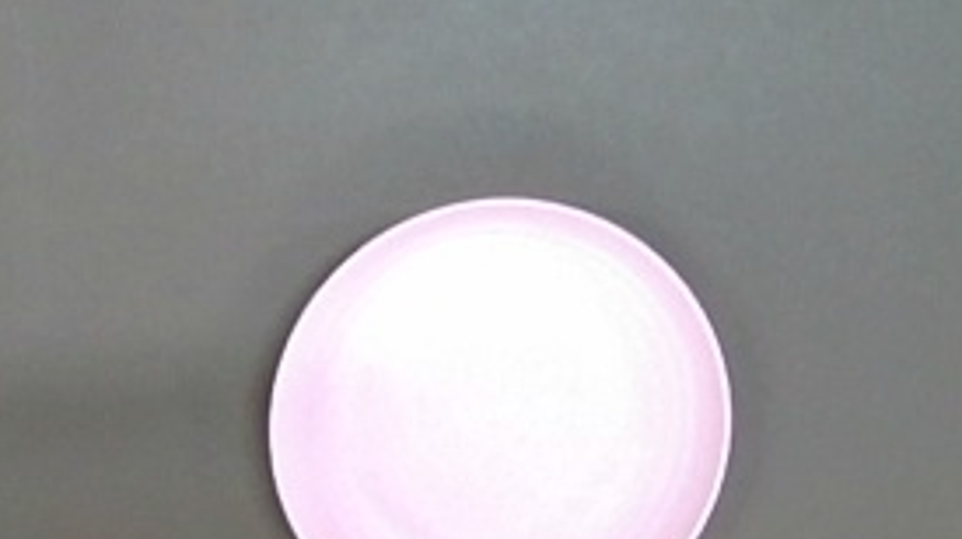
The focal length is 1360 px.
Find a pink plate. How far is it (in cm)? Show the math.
Location: (501, 393)
Edge pixels: (271, 425), (729, 425)
Span in the image = 729 - 271 = 458 px
True span: about 20.0 cm
Distance from the camera = focal length * true span / span in the image = 1360 * 20.0 / 458 = 59.4 cm
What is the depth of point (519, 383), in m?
0.596
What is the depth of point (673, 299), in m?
0.580
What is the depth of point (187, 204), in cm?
58.9
